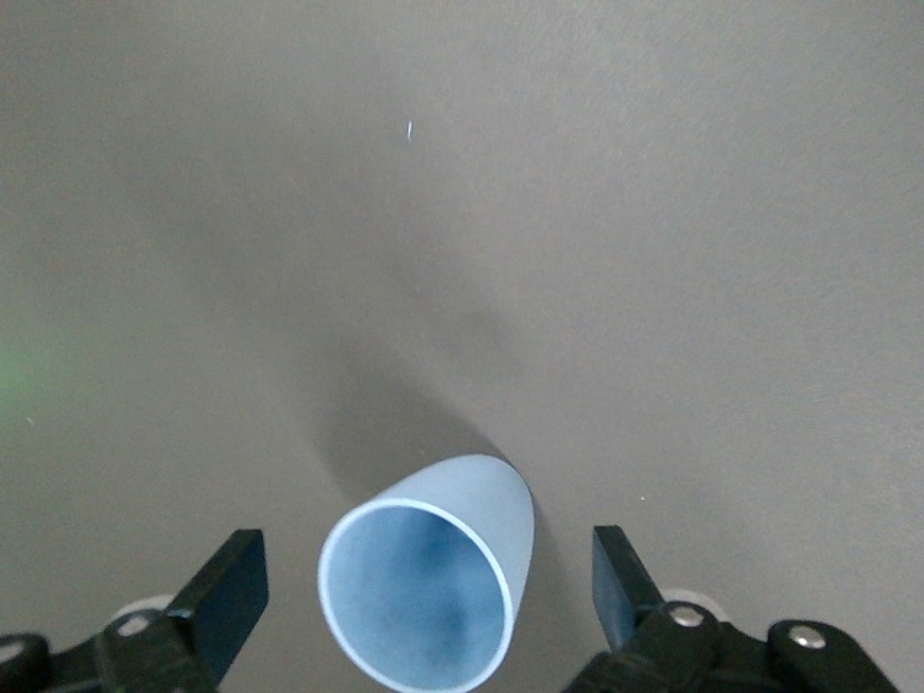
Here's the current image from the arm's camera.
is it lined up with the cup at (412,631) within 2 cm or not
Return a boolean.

false

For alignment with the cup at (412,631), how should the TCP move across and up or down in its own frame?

left: 1.2 cm and down: 5.7 cm

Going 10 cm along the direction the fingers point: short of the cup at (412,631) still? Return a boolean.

false

